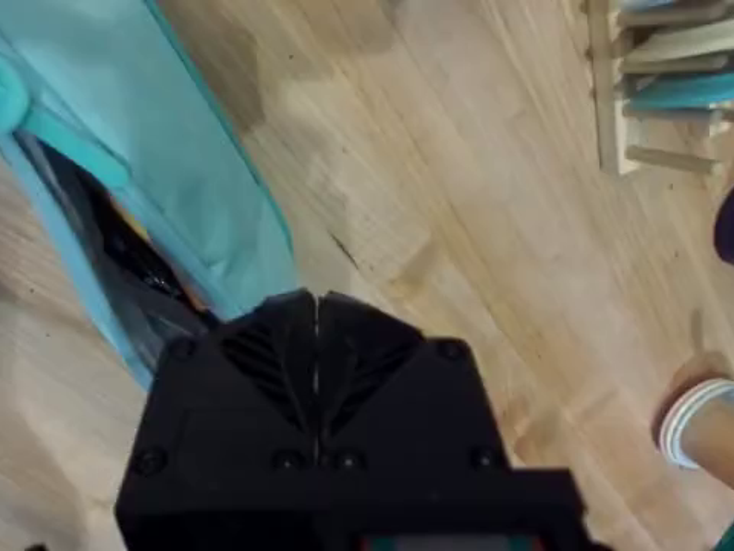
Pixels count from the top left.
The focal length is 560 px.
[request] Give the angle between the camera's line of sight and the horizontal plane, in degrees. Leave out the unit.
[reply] 59
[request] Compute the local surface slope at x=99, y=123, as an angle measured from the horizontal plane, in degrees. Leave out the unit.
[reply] 51
